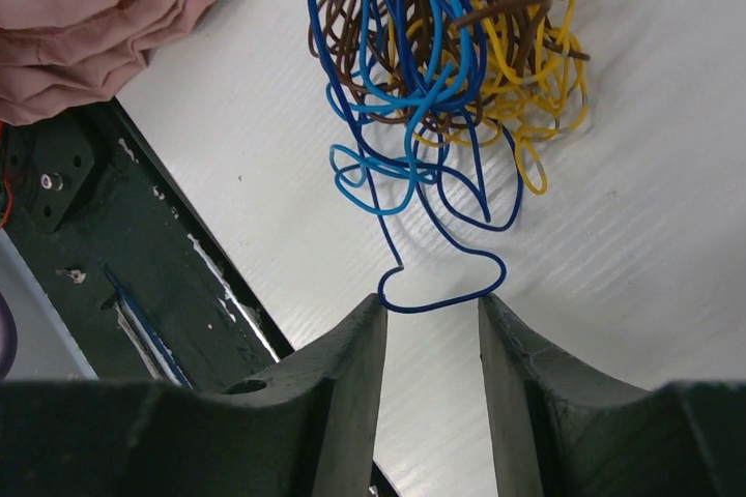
**Along the approach direction, how far must the gripper still advance to reach the pink cloth at <73, 51> in cm?**
Depth-wise, along the approach, the pink cloth at <73, 51> lies in front of the fingers by 14.0 centimeters.

**Please say if the pink cloth at <73, 51> is on the left or right of the tool.**
Compared with the jaws, the pink cloth at <73, 51> is off to the left.

